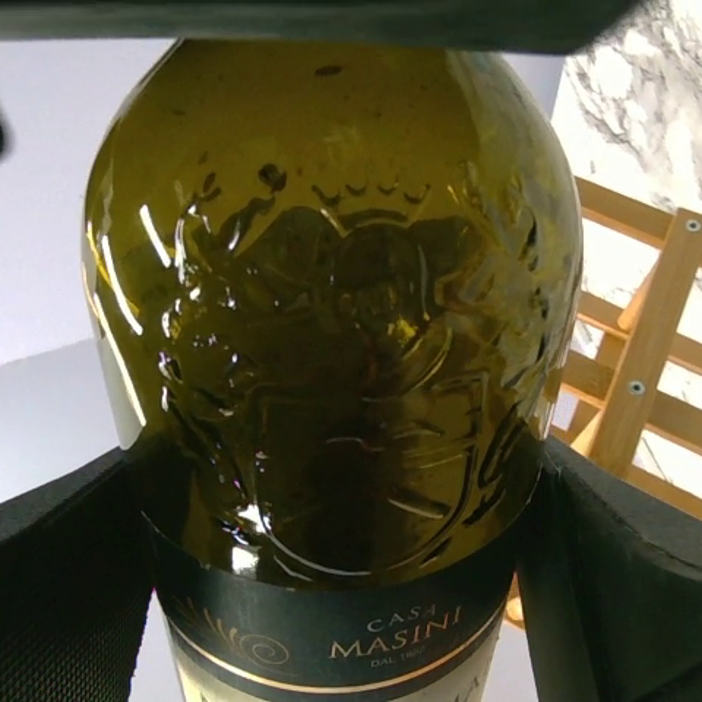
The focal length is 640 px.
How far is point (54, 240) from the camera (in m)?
0.66
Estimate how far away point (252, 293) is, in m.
0.07
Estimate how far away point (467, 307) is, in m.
0.08
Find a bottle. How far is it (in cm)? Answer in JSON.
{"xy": [332, 242], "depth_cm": 7.1}
